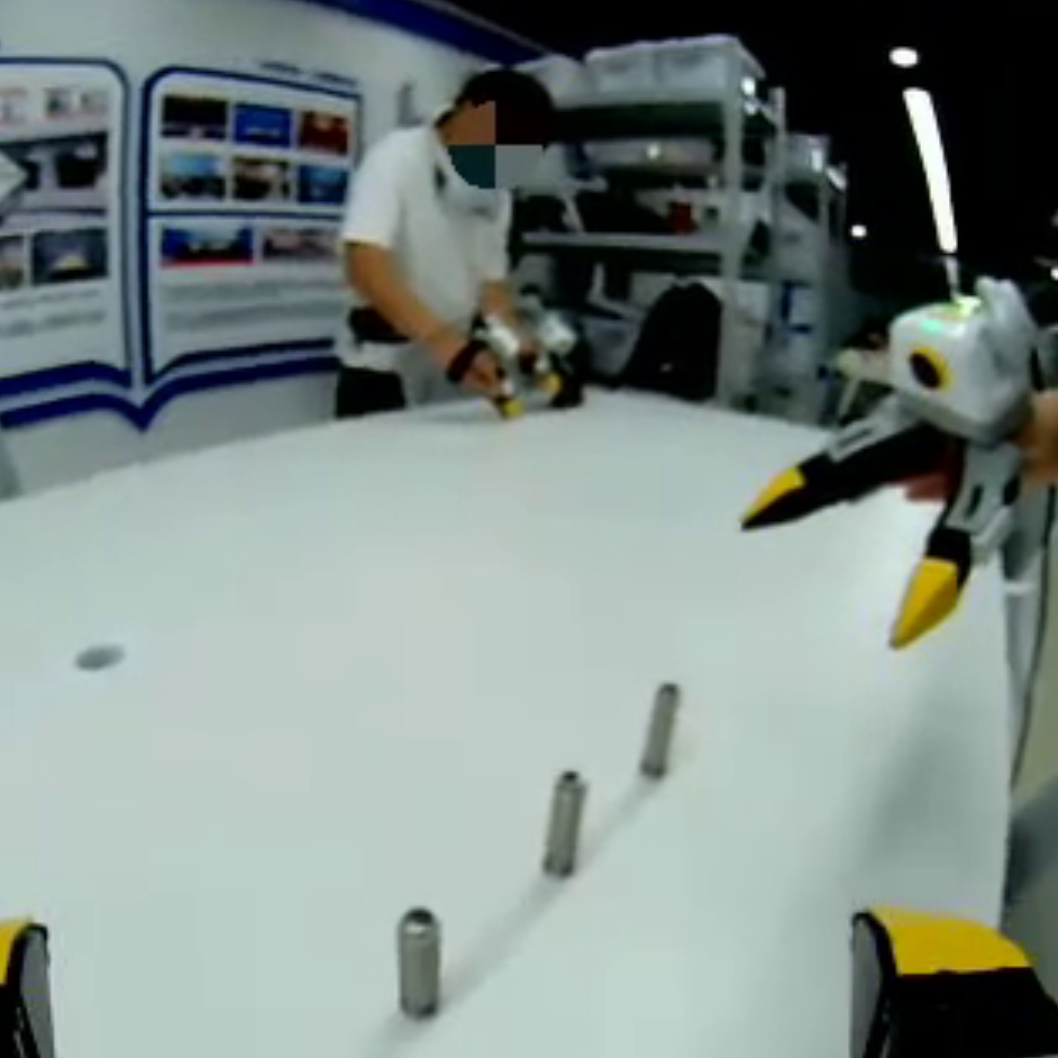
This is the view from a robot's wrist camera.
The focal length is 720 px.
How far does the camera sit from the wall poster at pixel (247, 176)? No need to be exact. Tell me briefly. 216 centimetres or so.
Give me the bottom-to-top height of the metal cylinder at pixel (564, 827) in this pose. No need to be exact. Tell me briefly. Its top is 5 centimetres up.
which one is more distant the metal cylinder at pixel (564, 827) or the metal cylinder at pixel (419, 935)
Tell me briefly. It's the metal cylinder at pixel (564, 827).
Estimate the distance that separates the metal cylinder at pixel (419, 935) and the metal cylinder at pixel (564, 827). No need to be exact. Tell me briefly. My estimate is 11 centimetres.
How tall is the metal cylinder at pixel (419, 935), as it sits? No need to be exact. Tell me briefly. It's 6 centimetres tall.
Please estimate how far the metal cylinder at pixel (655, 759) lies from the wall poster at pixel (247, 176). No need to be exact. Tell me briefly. That's roughly 249 centimetres.
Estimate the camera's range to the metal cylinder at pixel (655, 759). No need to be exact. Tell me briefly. The camera is 39 centimetres from the metal cylinder at pixel (655, 759).
